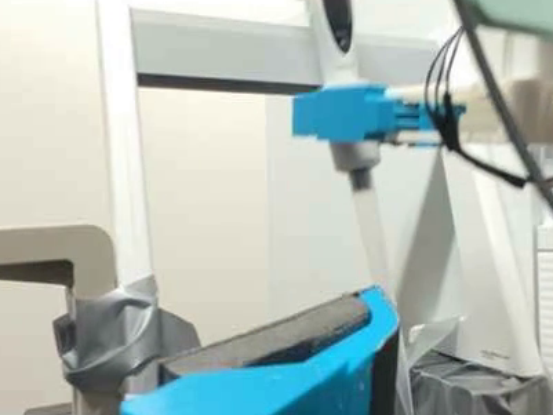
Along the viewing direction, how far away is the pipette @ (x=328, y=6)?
Approximately 16.2 in.
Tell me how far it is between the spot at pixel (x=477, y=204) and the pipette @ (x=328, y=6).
I'd say 7.5 in.
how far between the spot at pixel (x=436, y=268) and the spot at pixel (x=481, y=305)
Looks like 3.4 in.
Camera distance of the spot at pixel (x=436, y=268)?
That's 21.4 in.
